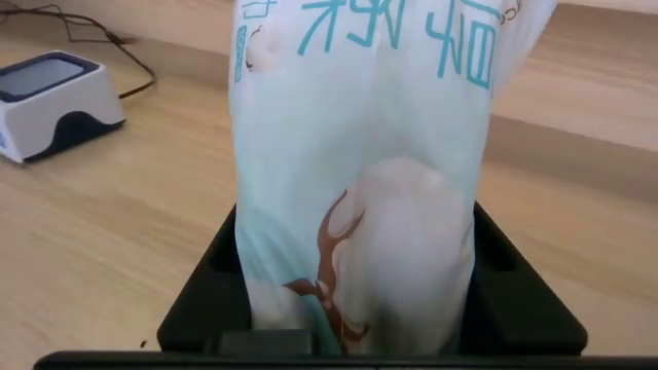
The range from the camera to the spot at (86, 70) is 33.9 centimetres.
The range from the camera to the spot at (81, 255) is 24.9 centimetres.
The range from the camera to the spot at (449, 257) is 7.2 centimetres.
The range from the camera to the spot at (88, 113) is 34.4 centimetres.
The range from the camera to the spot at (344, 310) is 7.3 centimetres.
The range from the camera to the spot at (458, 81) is 6.7 centimetres.
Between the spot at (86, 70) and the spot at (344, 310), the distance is 39.2 centimetres.
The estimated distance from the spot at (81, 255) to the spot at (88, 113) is 17.0 centimetres.
